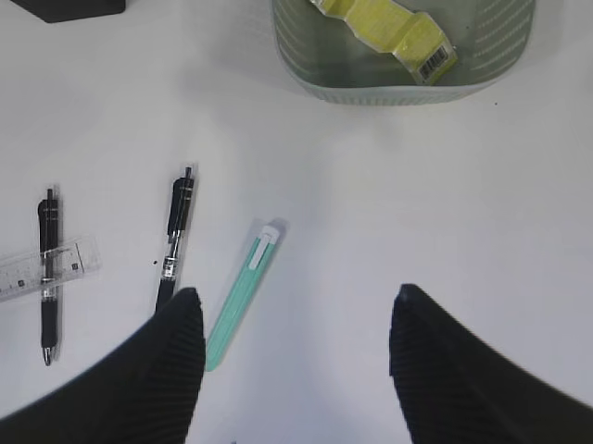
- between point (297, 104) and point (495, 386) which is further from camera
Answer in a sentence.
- It's point (297, 104).
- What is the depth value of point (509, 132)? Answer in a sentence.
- It's 34.4 centimeters away.
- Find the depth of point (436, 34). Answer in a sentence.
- It's 33.2 centimeters away.
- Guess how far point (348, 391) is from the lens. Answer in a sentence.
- It's 35.8 centimeters away.
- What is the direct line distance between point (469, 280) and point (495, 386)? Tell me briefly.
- Roughly 29.2 centimeters in a straight line.
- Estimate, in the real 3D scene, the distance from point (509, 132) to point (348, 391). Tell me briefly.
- Roughly 23.4 centimeters in a straight line.
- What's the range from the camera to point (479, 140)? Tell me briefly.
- Close to 34.7 centimeters.
